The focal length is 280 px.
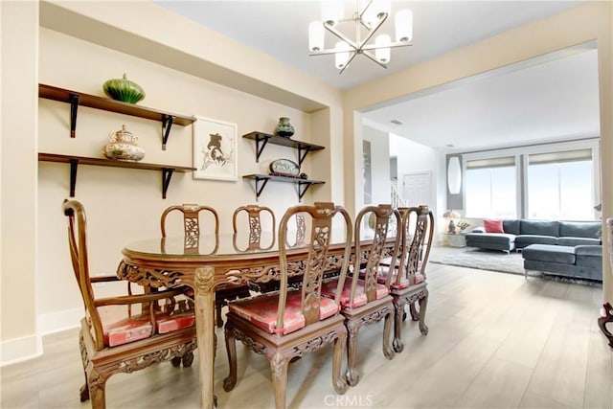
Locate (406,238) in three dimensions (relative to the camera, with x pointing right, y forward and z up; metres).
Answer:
(0.77, 2.10, -0.26)

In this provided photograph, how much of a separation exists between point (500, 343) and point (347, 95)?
3520mm

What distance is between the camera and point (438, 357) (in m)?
1.89

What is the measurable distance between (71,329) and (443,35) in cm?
444

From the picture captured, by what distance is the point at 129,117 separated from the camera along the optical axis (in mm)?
2600

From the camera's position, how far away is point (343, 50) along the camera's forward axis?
212cm

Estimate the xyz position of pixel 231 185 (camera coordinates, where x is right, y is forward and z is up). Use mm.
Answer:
(-908, 3324, 231)

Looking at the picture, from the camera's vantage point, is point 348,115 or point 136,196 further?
point 348,115

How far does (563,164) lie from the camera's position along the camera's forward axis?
21.8ft

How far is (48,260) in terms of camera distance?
2250 millimetres

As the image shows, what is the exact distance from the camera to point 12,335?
6.12ft

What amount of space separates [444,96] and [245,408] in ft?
15.2

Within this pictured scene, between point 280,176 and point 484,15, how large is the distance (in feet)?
8.59

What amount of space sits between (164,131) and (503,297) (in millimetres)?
4143

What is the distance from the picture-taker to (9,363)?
71.4 inches

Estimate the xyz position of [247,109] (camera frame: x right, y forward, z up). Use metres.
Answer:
(-0.75, 3.50, 1.21)

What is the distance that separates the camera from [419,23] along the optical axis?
2688mm

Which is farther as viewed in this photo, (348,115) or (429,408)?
(348,115)

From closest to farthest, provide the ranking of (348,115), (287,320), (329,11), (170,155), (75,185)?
(287,320) → (329,11) → (75,185) → (170,155) → (348,115)

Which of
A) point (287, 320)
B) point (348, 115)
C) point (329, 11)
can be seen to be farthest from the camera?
point (348, 115)

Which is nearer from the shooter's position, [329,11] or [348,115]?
[329,11]

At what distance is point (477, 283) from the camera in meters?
3.79

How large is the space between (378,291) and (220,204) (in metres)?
2.10
